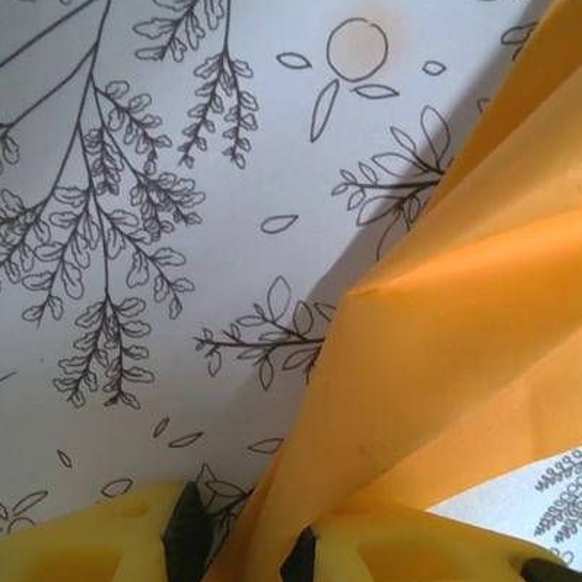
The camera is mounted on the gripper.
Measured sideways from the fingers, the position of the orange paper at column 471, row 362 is 0.030 metres to the right.
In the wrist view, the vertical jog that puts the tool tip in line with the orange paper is 0.031 metres up.
